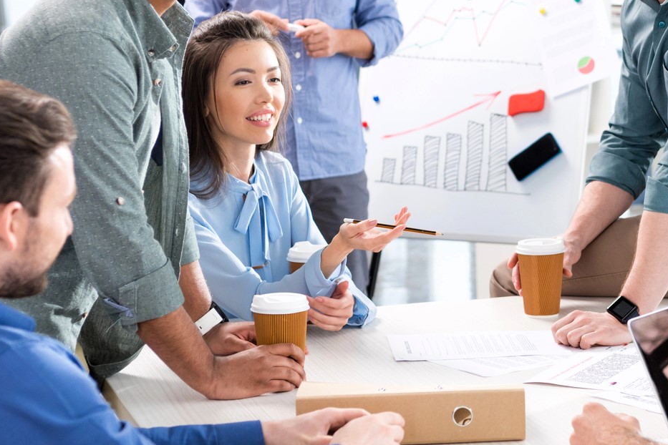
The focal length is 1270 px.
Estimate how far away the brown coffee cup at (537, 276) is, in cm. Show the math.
Edges: (540, 238), (539, 315)
Actual span ≈ 12.7 cm
Apparent span = sqrt((540 - 539)^2 + (315 - 238)^2) = 77 px
Distance = focal length * actual span / apparent span = 1270 * 12.7 / 77 = 209.5 cm
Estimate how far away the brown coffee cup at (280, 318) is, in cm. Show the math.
Edges: (250, 309), (309, 309)
Actual span ≈ 8.4 cm
Apparent span = 309 - 250 = 59 px
Distance = focal length * actual span / apparent span = 1270 * 8.4 / 59 = 180.8 cm
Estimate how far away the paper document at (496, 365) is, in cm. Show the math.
Edges: (441, 365), (555, 358)
Actual span ≈ 16.5 cm
Apparent span = sqrt((555 - 441)^2 + (365 - 358)^2) = 114 px
Distance = focal length * actual span / apparent span = 1270 * 16.5 / 114 = 183.8 cm
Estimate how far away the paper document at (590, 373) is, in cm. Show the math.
Edges: (528, 380), (662, 411)
Actual span ≈ 19.0 cm
Apparent span = sqrt((662 - 528)^2 + (411 - 380)^2) = 138 px
Distance = focal length * actual span / apparent span = 1270 * 19.0 / 138 = 174.9 cm
